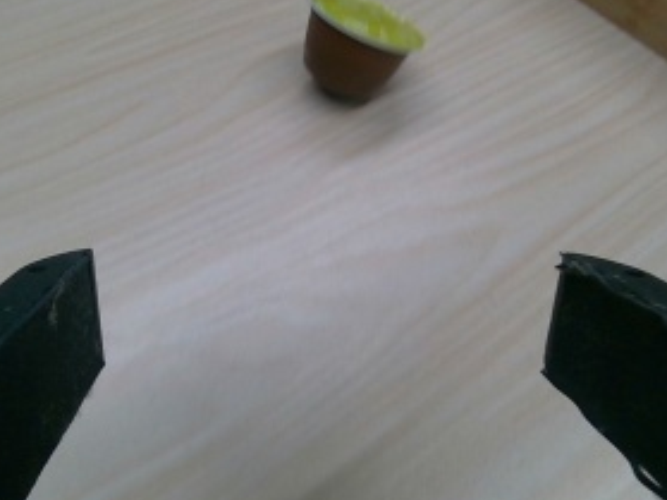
<question>Checking: how far is the yellow lid at x=369, y=17 from point x=362, y=68? Tell me briefly.</question>
<answer>2.8 cm or so.</answer>
<question>From this vantage point, how far off is the yellow lid at x=369, y=17? Tell me briefly.</question>
<answer>Somewhere near 22.9 cm.</answer>
<question>Point x=350, y=328: more than 8 cm from the lens or not?</question>
<answer>Yes.</answer>
<question>What's the distance from my viewpoint to point x=252, y=230? Tell me briefly.</question>
<answer>Roughly 19.8 cm from the viewpoint.</answer>
<question>With point x=108, y=307 as zero, what's the depth of point x=218, y=202? Answer in a sentence.</question>
<answer>Point x=218, y=202 is 2.8 cm farther back.</answer>
